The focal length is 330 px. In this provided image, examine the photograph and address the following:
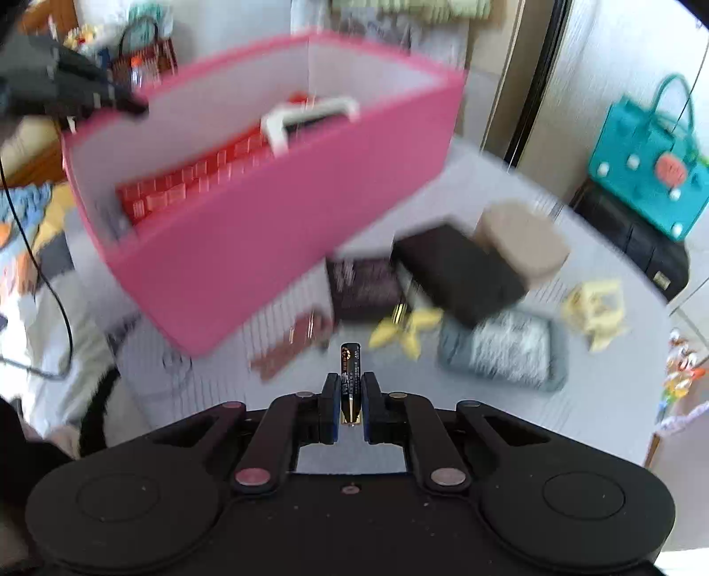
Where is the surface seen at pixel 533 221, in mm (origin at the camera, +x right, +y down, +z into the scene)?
(155, -73, 239)

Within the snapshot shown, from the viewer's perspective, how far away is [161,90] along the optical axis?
0.21 m

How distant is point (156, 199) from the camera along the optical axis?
23.3 cm

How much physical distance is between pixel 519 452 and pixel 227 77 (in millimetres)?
363

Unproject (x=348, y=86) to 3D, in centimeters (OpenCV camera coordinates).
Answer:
(0.0, -24.3, 30.2)

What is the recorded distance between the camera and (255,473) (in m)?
0.06

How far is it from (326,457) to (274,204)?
0.14m

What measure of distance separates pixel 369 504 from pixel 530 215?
0.27 metres

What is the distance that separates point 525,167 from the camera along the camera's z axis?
0.82m

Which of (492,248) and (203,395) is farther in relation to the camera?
(492,248)

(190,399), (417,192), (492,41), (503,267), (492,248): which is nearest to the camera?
(190,399)

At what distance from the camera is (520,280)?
0.666 ft

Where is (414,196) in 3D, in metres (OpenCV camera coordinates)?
(0.059, -0.101, 0.281)

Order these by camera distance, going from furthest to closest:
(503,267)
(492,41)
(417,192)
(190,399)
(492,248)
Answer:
(492,41) > (417,192) > (492,248) > (503,267) > (190,399)

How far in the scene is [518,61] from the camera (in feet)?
2.34

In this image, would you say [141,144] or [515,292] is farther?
[141,144]

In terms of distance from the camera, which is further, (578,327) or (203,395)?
(578,327)

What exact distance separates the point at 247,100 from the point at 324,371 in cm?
29.4

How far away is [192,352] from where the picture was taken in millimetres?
189

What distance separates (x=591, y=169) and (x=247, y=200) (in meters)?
0.75

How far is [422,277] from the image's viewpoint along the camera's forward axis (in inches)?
8.47

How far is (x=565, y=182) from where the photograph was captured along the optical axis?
2.471ft

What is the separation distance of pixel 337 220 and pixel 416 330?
0.303 feet
